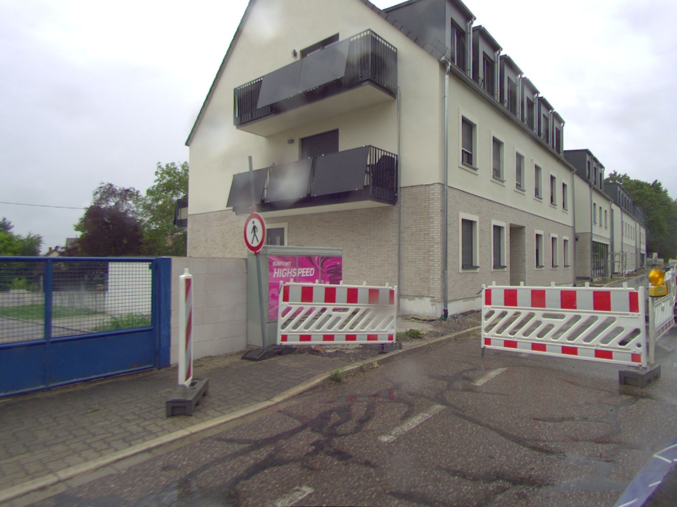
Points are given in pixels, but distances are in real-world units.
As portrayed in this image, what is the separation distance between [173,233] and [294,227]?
86.9 ft

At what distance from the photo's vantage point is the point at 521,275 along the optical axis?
16.7 m

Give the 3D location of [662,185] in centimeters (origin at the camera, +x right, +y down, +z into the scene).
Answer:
(5822, -1180, 7660)

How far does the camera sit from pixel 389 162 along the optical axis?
1124cm

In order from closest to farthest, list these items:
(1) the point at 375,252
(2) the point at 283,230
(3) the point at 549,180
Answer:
(1) the point at 375,252, (2) the point at 283,230, (3) the point at 549,180

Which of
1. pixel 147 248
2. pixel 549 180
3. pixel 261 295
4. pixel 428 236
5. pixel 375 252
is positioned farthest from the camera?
pixel 147 248

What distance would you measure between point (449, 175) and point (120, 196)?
119ft

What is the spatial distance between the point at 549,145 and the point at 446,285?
11.8 metres

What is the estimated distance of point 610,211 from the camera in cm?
3353

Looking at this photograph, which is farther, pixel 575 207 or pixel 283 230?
pixel 575 207

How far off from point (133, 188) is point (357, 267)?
35.9 meters

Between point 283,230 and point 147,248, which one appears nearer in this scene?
point 283,230

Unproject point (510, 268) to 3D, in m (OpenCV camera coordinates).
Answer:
(6.00, 0.52, 14.83)

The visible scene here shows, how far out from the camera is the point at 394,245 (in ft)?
38.0

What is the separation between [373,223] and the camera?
1206 cm

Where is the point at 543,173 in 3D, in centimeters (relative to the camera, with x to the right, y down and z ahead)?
(896, -339, 1856)

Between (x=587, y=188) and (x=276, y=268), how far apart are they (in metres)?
27.5

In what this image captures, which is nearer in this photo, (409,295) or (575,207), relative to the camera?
(409,295)

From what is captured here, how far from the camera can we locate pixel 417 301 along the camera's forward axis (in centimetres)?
1115

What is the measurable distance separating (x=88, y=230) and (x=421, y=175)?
34.1m

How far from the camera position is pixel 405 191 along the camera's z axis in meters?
11.4

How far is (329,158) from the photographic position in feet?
37.0

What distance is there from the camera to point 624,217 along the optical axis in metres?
39.8
